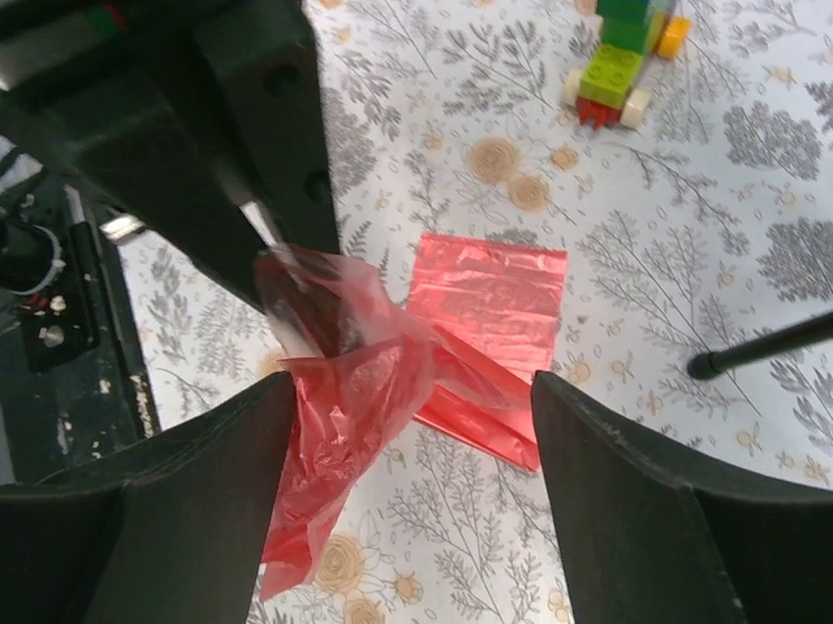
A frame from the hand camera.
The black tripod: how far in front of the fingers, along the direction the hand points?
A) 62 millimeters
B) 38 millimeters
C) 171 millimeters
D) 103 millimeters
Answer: D)
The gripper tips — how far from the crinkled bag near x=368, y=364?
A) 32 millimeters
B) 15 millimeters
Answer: B)
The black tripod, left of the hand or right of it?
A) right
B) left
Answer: A)
